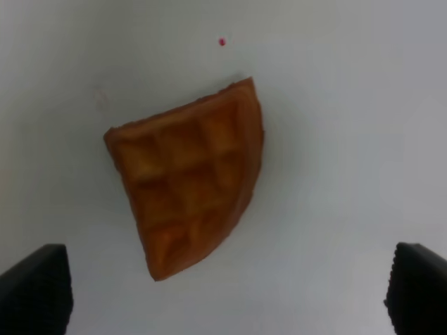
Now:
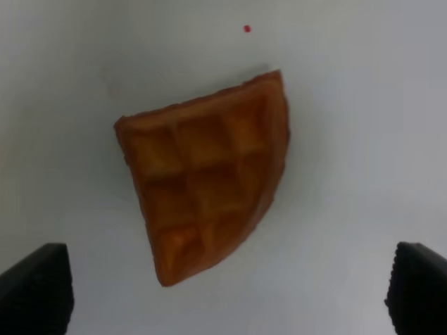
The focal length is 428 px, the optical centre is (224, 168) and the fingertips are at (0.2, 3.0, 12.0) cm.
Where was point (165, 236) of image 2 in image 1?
[155, 234]
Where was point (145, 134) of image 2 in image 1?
[131, 142]
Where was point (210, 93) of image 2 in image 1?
[189, 101]
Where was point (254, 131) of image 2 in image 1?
[229, 132]
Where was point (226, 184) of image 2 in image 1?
[207, 182]
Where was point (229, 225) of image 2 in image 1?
[212, 221]
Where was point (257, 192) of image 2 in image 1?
[235, 188]
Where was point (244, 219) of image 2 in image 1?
[226, 214]
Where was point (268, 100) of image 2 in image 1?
[240, 104]
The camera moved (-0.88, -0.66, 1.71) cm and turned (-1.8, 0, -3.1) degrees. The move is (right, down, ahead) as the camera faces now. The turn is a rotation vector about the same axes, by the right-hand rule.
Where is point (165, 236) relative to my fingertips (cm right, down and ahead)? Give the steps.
Match in image 1: (155, 234)
Lens distortion: small
Corrected for the turn = (155, 234) rotated by (1.8, 0, 3.1) degrees = (152, 216)
Shift in y = 216 - 236 = -20 px
Pixels from centre = 216 - 168 = 48 px
Depth = (focal length · move down - pixels from centre · move ahead) / shift = (428 · (-0.66) - 48 · 1.71) / (-20) = (-282.48 - 82.08) / (-20) = -364.56 / (-20) = 18.2 cm
Right of the camera = (x - centre x) · depth / focal length = (165 - 224) · 18.2 / 428 = -2.5 cm
Down from the camera = (y - centre y) · depth / focal length = (236 - 168) · 18.2 / 428 = 2.9 cm
Offset = (right, down, depth) - fingertips = (-2.5, 2.9, 18.2) - (0.2, 3.0, 12.0) = (-2.7, -0.1, 6.2) cm
Between the fingers? no
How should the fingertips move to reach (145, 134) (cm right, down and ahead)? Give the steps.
Match in image 1: (131, 142)
Lens distortion: small
Corrected for the turn = (131, 142) rotated by (1.8, 0, 3.1) degrees = (133, 123)
Shift in x = 133 - 145 = -12 px
Pixels from centre = 133 - 224 = -91 px
Depth = (focal length · move right - pixels from centre · move ahead) / shift = (428 · (-0.88) - (-91) · 1.71) / (-12) = (-376.64 - (-155.61)) / (-12) = -221.03 / (-12) = 18.4 cm
Right of the camera = (x - centre x) · depth / focal length = (145 - 224) · 18.4 / 428 = -3.4 cm
Down from the camera = (y - centre y) · depth / focal length = (134 - 168) · 18.4 / 428 = -1.5 cm
Offset = (right, down, depth) - fingertips = (-3.4, -1.5, 18.4) - (0.2, 3.0, 12.0) = (-3.6, -4.5, 6.4) cm
Between the fingers? no
